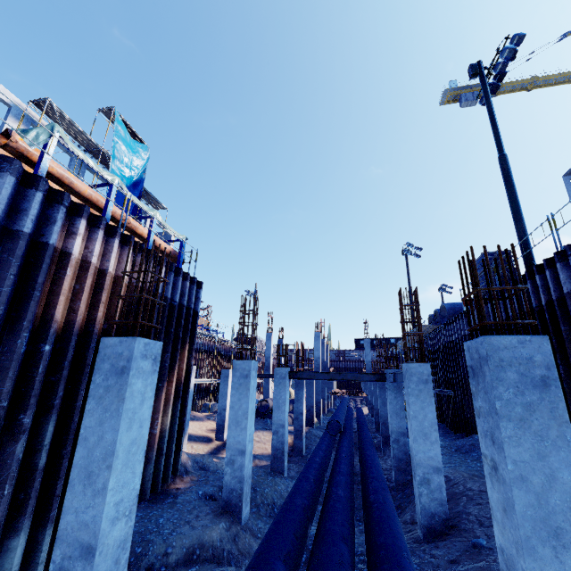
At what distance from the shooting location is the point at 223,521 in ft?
23.1

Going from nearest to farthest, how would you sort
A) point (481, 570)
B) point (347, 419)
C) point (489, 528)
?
point (481, 570) < point (489, 528) < point (347, 419)

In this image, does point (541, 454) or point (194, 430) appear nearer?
point (541, 454)

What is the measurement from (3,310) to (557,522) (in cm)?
791

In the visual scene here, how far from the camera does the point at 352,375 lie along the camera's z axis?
42.2 ft

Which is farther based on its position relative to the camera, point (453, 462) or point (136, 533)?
point (453, 462)

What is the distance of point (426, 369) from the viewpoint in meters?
7.60

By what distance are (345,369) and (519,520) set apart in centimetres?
5484

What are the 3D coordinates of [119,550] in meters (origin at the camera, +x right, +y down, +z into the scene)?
(-2.11, 3.37, 3.64)

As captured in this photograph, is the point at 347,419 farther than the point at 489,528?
Yes

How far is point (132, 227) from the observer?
30.2 ft

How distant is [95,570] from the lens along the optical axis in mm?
3299

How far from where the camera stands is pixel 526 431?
110 inches

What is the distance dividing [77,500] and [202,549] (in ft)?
13.6

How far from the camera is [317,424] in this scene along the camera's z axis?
82.9 feet

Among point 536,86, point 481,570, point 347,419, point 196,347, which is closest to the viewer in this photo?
point 481,570

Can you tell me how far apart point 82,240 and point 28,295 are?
1.78m

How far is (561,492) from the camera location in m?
2.61

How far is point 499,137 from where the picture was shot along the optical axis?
12.6 m

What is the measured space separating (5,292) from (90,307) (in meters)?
1.83

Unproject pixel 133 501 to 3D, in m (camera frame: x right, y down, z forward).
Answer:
(-2.07, 2.95, 3.89)

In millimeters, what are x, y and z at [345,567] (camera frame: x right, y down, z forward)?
(810, 3796, 3838)

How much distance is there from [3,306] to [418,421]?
30.1 feet
